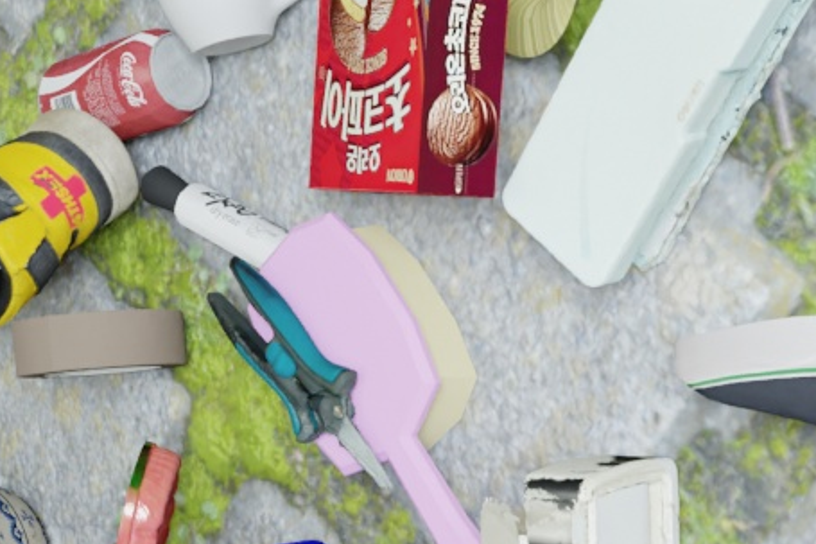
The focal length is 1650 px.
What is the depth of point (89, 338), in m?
0.896
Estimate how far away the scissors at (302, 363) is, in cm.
80.4
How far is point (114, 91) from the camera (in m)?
0.890
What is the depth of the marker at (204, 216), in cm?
89.5
